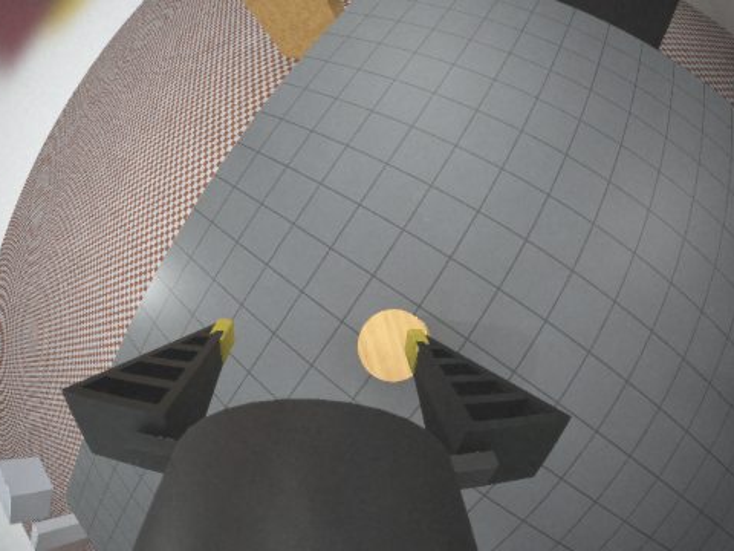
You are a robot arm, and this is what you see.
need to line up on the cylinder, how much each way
right 38 mm and down 31 mm

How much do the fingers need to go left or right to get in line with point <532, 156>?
right 153 mm

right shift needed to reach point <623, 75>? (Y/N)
Y

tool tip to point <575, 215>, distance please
roughly 195 mm

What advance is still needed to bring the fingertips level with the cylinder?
roughly 42 mm

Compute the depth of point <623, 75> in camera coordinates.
roughly 176 mm

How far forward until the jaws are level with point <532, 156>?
roughly 103 mm

